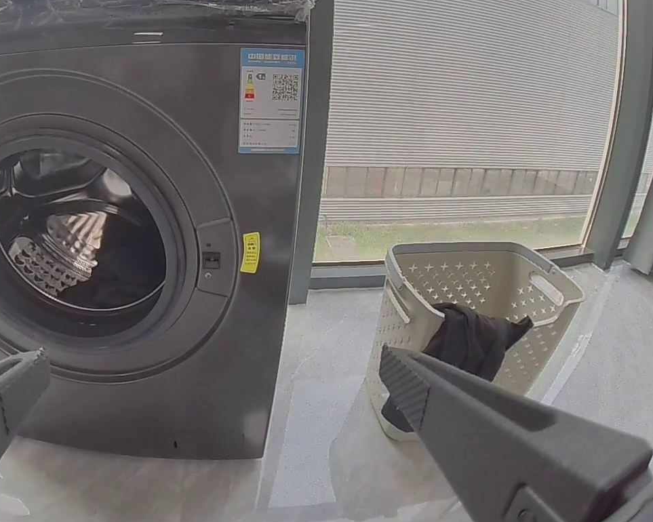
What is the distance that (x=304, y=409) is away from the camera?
2.643ft

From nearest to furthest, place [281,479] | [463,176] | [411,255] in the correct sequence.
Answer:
[281,479], [411,255], [463,176]

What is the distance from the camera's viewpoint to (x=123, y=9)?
9.16 inches

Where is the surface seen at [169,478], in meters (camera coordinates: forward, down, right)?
(0.586, 0.426, -0.256)

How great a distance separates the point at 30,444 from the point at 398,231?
3.943 feet

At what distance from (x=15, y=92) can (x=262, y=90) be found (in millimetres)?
274

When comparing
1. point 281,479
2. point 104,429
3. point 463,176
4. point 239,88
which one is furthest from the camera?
point 463,176

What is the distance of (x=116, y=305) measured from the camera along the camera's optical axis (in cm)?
49.4

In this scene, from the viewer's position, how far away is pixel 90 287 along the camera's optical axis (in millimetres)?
492

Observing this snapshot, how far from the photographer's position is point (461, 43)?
38.58 inches

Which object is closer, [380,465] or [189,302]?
[189,302]

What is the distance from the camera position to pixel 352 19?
846mm

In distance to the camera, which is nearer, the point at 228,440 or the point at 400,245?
the point at 228,440

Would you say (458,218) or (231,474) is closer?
(231,474)

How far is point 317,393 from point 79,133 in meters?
0.754

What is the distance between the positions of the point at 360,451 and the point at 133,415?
455 mm

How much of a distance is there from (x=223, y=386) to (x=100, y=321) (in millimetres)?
214

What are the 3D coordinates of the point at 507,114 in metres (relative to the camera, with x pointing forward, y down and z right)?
(1.167, -0.465, 0.662)

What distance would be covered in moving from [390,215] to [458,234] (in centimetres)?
31.6

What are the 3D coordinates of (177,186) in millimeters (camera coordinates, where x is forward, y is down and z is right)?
(359, -79, -162)

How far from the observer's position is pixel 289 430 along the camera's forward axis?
74.9 cm

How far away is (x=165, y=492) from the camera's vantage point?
0.562m

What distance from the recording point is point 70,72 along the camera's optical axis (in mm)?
251
